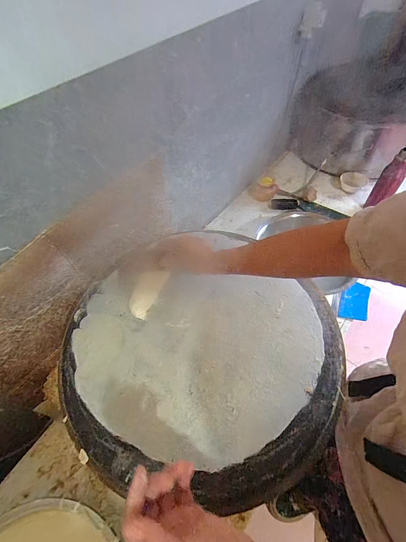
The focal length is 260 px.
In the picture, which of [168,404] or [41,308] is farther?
[41,308]

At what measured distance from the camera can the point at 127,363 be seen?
0.484m

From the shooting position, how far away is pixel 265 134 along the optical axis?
119.5 cm

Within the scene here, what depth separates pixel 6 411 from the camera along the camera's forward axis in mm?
739

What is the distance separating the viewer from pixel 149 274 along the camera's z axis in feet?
1.876

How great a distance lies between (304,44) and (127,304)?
1087mm

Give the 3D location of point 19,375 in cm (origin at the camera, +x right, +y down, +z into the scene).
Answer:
(-49.3, 27.9, 69.5)

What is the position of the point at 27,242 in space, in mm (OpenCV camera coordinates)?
(-355, -58, 524)

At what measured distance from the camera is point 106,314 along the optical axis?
1.800ft

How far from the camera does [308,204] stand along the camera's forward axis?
1.127 metres

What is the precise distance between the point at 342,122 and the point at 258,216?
541 millimetres

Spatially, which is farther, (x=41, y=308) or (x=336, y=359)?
(x=41, y=308)

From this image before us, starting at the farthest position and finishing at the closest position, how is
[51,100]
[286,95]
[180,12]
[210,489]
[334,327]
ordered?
1. [286,95]
2. [180,12]
3. [334,327]
4. [51,100]
5. [210,489]

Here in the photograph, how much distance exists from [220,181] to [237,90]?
1.026 feet

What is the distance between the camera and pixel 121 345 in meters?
0.505

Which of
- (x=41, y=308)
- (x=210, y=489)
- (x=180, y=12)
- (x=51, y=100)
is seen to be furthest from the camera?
(x=180, y=12)

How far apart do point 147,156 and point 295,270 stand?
0.473 m

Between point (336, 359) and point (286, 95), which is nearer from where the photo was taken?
point (336, 359)

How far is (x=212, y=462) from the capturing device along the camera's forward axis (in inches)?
15.47

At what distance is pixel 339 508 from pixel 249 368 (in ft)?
1.601

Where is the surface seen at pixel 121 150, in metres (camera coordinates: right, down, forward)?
(-0.186, -0.275, 0.592)

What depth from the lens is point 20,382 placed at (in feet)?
2.346

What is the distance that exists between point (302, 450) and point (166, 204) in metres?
0.702
